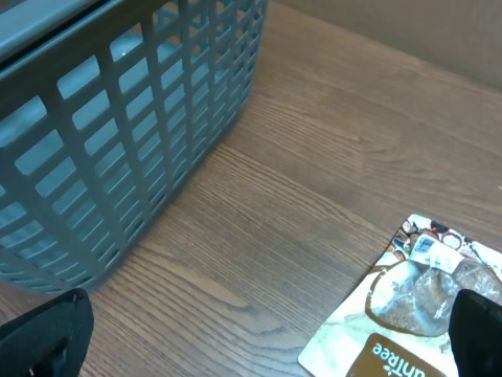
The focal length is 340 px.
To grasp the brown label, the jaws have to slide right.
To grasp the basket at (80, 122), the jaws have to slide left.
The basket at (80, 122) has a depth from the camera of 189 mm.
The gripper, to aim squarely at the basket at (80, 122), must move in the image up.
